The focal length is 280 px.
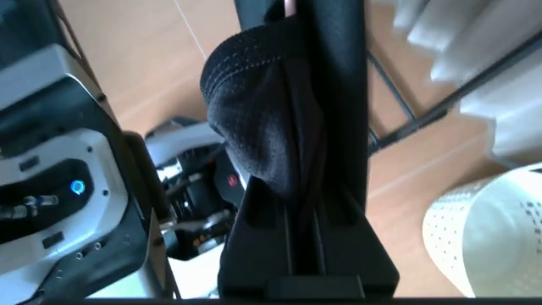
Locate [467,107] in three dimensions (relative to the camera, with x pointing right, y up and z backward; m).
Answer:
(0.716, 0.170, -0.982)

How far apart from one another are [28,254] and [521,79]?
1.080m

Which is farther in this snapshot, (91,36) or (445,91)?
(91,36)

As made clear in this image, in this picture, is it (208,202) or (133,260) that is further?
(208,202)

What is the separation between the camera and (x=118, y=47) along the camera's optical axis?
1.243m

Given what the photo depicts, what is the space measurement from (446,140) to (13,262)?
1.218 m

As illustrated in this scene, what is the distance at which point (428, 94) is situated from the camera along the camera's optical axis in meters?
1.056

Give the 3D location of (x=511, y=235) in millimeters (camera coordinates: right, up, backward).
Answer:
(848, -291, -945)

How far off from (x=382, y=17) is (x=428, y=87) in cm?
35.3

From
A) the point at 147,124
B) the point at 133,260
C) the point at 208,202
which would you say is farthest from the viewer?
the point at 147,124

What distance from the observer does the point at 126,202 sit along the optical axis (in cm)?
34.0

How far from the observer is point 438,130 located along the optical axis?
103.5 cm

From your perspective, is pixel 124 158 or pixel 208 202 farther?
pixel 208 202

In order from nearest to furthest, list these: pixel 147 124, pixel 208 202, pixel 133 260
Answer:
pixel 133 260 < pixel 208 202 < pixel 147 124

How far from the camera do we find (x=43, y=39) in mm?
357

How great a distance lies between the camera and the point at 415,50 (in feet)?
3.550

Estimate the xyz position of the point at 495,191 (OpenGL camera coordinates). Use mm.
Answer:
(780, -133, -931)

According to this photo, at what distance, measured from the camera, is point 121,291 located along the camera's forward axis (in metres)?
0.307

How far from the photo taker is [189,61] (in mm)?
1182

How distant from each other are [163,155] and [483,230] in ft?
3.806

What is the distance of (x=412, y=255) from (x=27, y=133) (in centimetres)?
114.9

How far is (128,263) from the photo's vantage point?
324mm

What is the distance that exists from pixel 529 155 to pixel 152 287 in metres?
1.100
